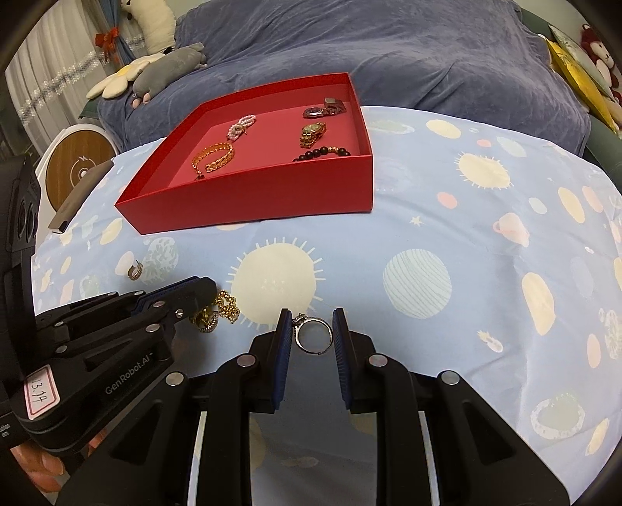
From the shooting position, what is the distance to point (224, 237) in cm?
18.9

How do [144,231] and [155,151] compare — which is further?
[155,151]

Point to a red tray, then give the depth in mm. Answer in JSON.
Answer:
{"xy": [253, 199], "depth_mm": 170}

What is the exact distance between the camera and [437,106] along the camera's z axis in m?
0.55

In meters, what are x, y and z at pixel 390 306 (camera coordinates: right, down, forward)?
(0.048, 0.032, 0.136)

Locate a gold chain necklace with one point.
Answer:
(222, 308)

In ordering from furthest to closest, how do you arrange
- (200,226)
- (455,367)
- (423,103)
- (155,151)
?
1. (423,103)
2. (155,151)
3. (200,226)
4. (455,367)

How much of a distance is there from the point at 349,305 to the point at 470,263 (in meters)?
0.09

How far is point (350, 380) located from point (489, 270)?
5.08 inches

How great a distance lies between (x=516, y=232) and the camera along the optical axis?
142 millimetres

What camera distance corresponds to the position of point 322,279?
0.506 feet

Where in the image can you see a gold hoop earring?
[136,271]

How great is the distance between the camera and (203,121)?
31.9 centimetres

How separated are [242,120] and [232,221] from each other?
0.684 ft

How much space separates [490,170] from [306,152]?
196mm

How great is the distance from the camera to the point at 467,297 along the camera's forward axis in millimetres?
127

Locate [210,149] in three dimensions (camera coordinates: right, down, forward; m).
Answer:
(-0.135, -0.139, 0.282)

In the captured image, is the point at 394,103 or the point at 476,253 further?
the point at 394,103

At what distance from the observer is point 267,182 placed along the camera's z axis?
15.6 centimetres

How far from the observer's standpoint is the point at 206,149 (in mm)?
279

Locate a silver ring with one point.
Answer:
[313, 335]
